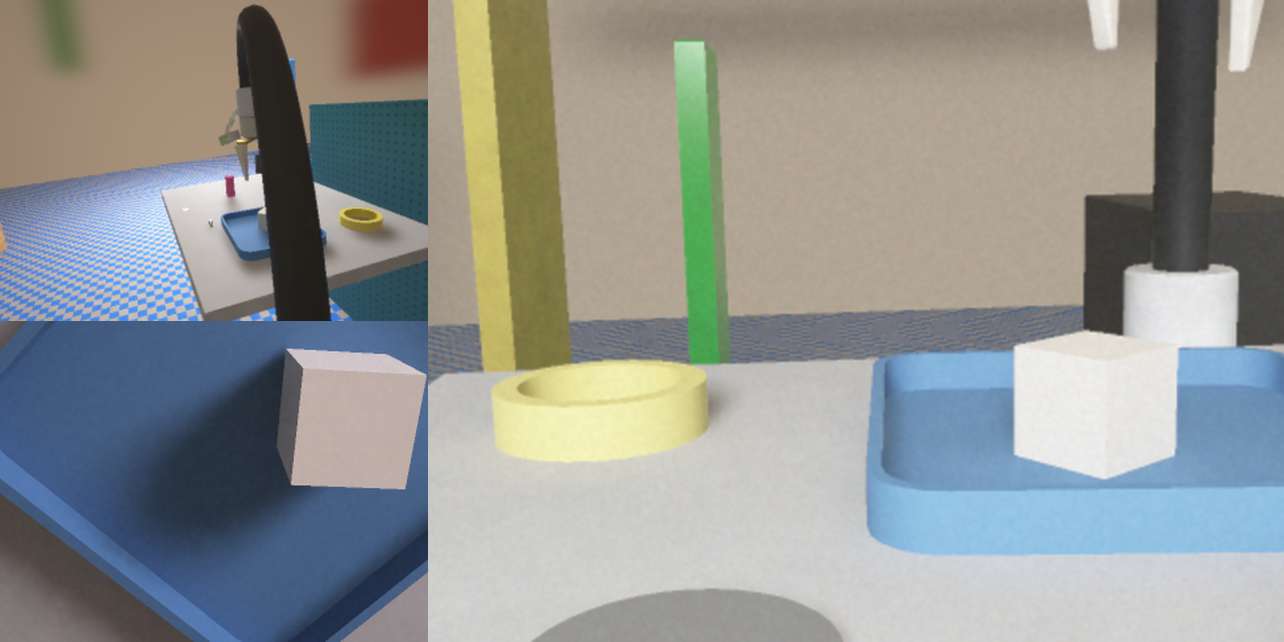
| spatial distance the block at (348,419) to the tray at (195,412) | 7.5 cm |
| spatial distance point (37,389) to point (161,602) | 11.5 cm |
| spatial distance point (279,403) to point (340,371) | 5.4 cm |
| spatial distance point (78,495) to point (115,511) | 1.9 cm |
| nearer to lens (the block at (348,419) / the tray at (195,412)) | the block |
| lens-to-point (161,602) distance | 25.9 cm |
